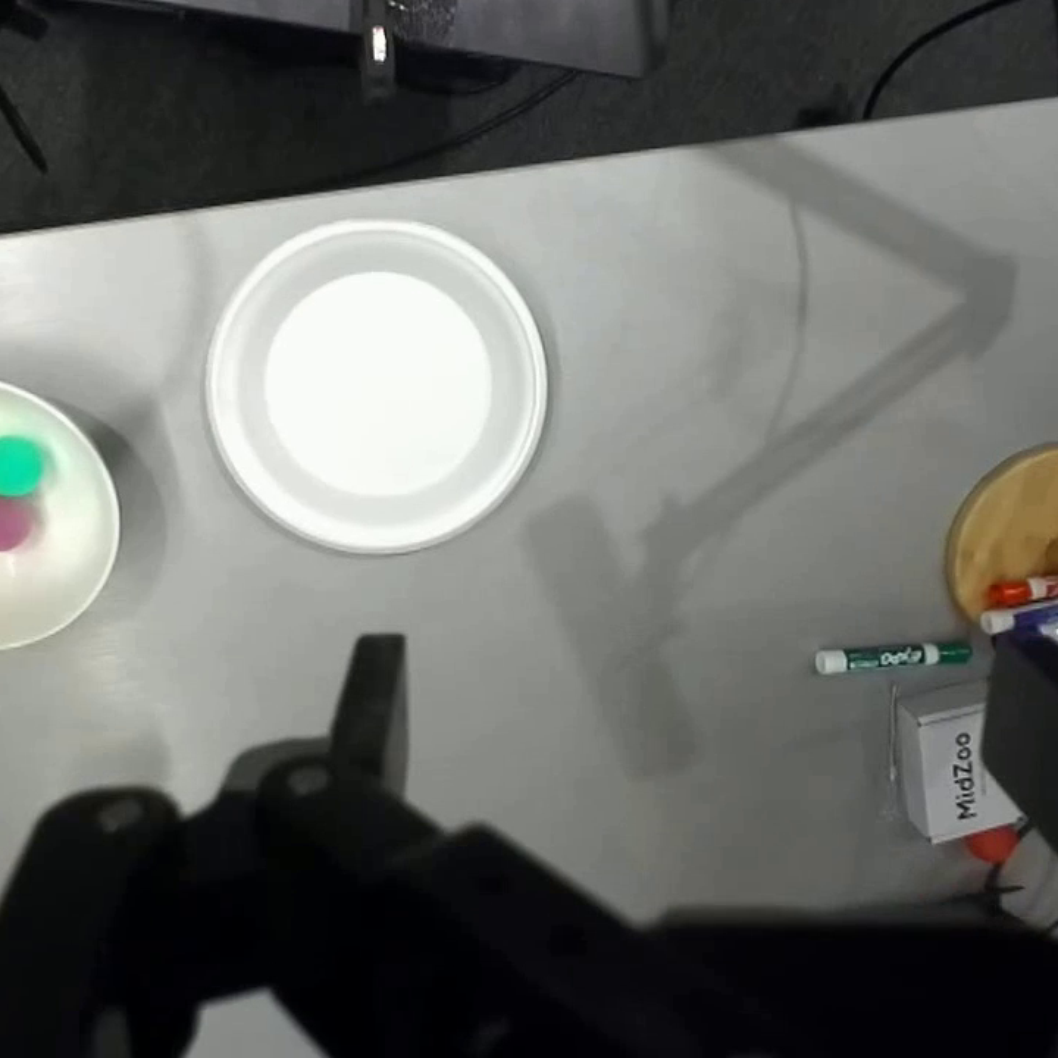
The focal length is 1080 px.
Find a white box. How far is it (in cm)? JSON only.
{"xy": [957, 763], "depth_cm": 81.5}
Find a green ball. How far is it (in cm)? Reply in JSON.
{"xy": [12, 468], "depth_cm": 67.5}
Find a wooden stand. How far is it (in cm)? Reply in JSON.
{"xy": [1051, 500], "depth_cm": 80.8}
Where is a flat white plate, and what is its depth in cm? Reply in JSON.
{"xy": [378, 387], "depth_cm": 72.9}
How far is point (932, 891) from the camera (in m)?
0.899
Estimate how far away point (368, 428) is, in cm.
73.7
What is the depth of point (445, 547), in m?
0.771
